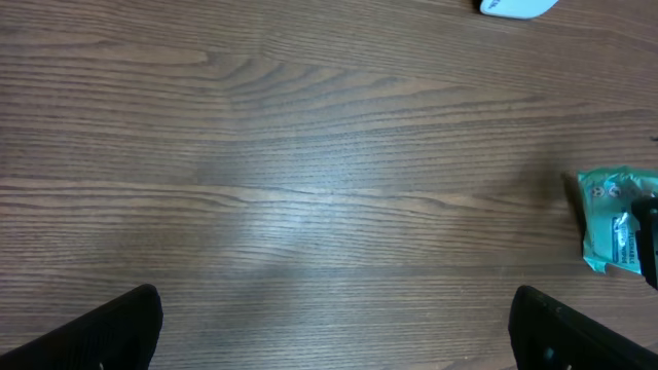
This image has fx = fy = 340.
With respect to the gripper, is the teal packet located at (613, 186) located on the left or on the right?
Right.
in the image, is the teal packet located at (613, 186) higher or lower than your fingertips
Higher.
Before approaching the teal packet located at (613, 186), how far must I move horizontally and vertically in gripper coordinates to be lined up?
271 mm to the right, 67 mm down.
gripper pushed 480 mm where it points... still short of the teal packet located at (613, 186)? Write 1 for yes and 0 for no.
0
